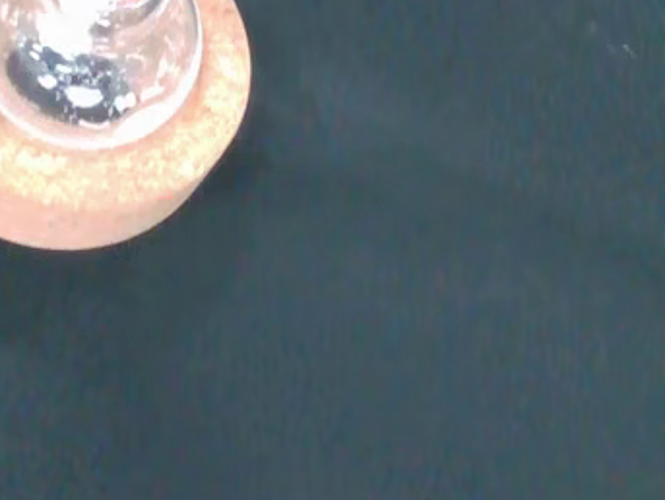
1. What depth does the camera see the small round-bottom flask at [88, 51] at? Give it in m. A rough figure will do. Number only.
0.25
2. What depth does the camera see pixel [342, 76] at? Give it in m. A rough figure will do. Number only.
0.32
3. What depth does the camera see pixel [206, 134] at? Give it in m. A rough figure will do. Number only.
0.27
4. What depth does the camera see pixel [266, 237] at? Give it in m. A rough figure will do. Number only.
0.30
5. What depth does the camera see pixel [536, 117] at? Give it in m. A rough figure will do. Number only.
0.34
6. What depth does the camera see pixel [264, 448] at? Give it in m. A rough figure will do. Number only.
0.28
